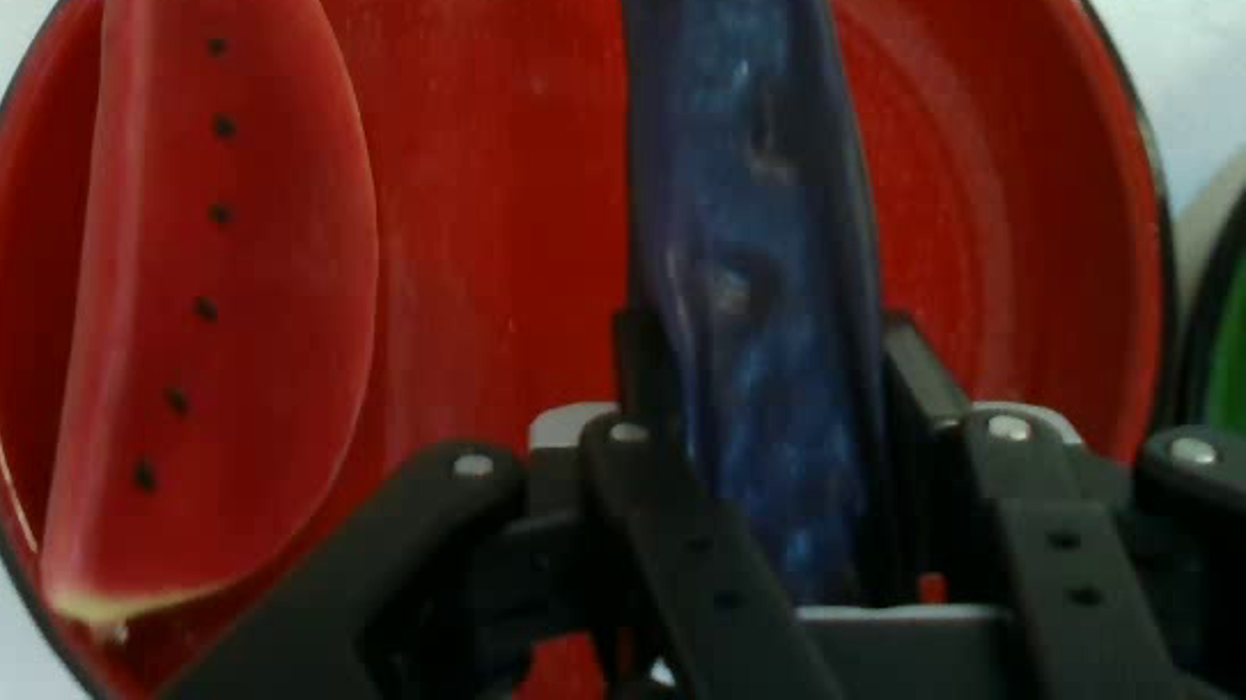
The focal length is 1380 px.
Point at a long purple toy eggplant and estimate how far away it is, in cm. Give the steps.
Pixel: (742, 196)
Edges: (633, 106), (848, 91)
Size in pixels = sqrt((848 - 633)^2 + (106 - 91)^2) = 216 px
Physical size: about 2.6 cm
Distance from the camera = focal length * physical size / size in pixels = 1380 * 2.6 / 216 = 16.6 cm
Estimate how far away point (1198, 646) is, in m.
0.131
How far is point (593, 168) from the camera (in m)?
0.318
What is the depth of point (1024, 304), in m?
0.290
